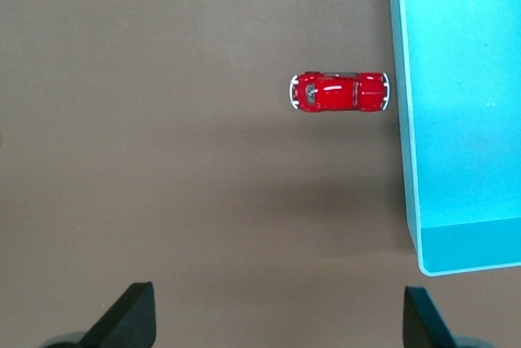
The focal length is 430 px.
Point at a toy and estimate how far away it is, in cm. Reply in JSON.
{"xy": [316, 91], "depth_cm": 48.2}
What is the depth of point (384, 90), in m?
0.498
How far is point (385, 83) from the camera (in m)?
0.499
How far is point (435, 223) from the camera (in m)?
0.549
